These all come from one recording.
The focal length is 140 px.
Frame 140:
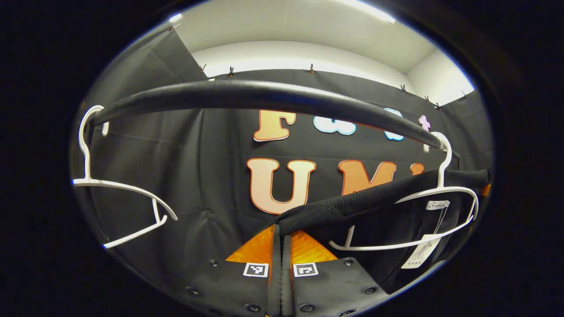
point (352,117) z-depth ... 92 millimetres
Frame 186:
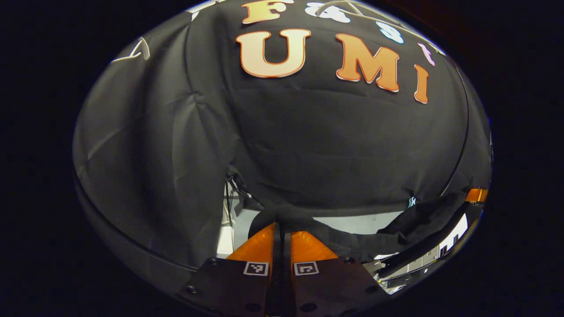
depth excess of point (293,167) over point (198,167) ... 198 millimetres
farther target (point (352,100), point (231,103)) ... point (231,103)
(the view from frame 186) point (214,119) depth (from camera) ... 681 millimetres
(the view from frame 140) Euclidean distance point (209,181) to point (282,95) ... 770 millimetres
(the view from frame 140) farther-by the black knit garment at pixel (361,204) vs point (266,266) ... 62 millimetres
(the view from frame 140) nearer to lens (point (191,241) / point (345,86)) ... point (191,241)
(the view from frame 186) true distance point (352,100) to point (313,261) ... 703 millimetres
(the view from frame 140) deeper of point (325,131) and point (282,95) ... point (325,131)
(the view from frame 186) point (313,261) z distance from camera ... 68 millimetres
